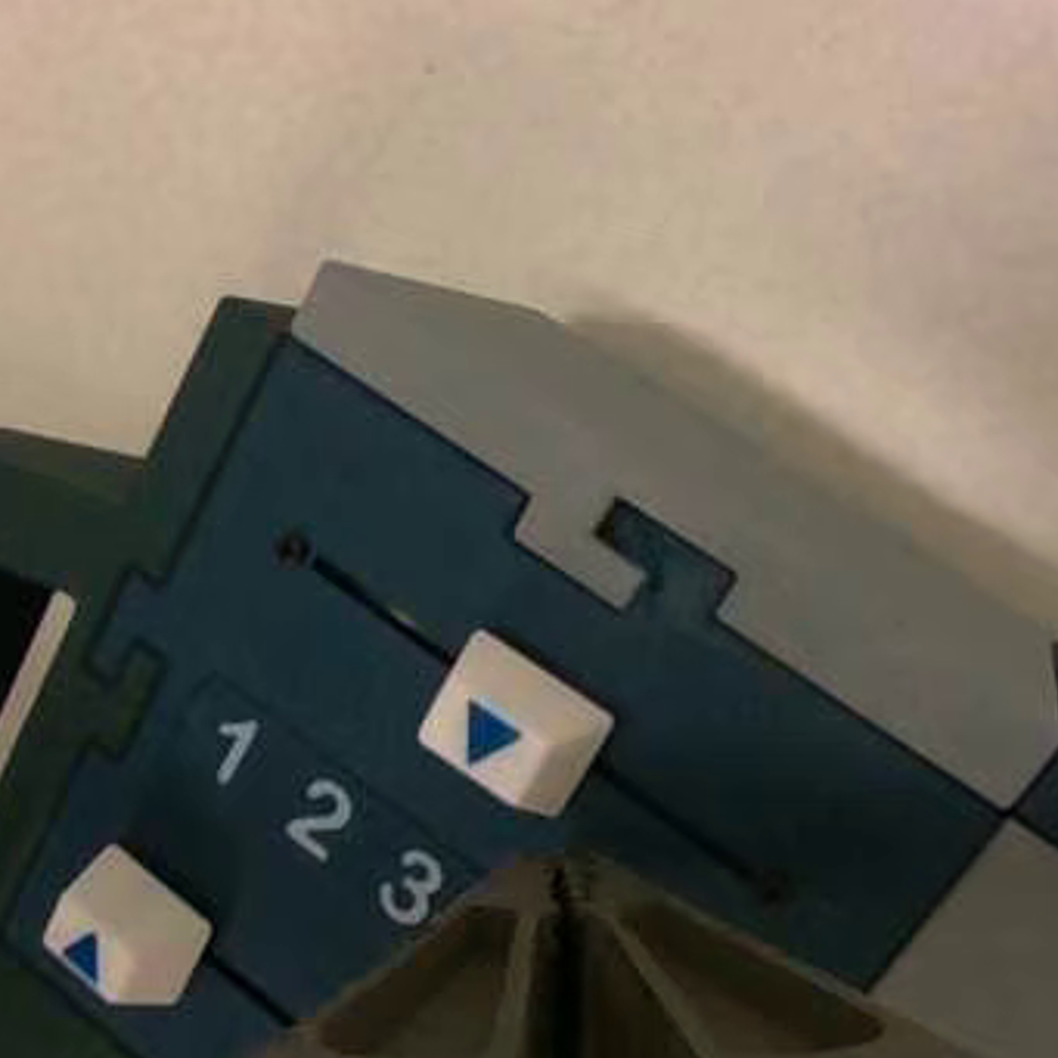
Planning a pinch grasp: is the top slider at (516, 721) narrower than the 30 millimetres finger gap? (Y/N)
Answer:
Y.
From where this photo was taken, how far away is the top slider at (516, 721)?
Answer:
Approximately 14.1 centimetres.
